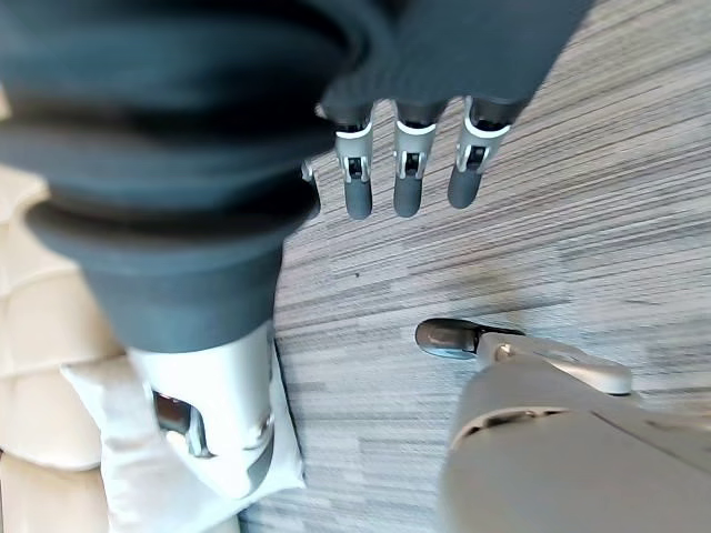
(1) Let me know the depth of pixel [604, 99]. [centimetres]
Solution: 53.5
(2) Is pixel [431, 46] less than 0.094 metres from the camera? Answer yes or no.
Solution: yes
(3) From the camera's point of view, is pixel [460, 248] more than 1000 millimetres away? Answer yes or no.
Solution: no
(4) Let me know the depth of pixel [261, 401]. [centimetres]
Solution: 14.3
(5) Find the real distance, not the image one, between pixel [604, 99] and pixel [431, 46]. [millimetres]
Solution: 664
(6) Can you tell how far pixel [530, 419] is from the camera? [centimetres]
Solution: 23.0
